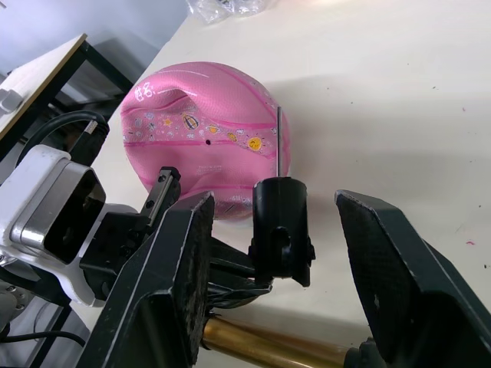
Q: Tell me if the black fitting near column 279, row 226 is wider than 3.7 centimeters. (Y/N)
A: N.
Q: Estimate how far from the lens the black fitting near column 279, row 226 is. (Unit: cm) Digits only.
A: 9.7
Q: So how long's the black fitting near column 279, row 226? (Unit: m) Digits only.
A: 0.033
